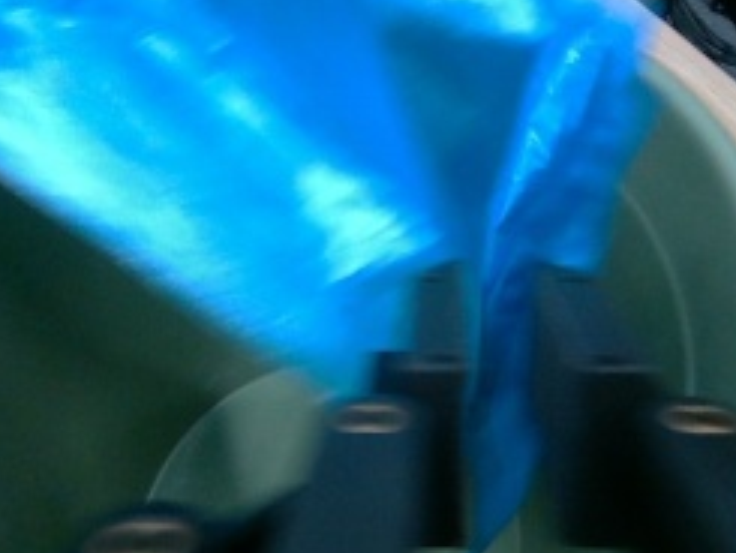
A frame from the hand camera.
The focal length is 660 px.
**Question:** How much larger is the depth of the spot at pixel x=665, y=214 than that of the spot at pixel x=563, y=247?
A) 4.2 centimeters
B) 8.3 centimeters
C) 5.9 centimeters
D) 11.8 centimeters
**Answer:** A) 4.2 centimeters

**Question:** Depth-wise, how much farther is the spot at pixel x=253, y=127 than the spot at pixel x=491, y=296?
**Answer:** 2.6 centimeters

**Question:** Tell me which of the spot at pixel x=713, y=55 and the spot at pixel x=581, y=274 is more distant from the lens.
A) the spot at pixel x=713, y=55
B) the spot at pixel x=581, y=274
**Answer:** A) the spot at pixel x=713, y=55

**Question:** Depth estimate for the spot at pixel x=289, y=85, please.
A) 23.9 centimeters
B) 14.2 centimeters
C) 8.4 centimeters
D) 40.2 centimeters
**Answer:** B) 14.2 centimeters

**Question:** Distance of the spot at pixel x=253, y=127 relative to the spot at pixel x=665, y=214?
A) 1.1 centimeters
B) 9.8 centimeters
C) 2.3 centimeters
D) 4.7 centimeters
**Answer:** B) 9.8 centimeters

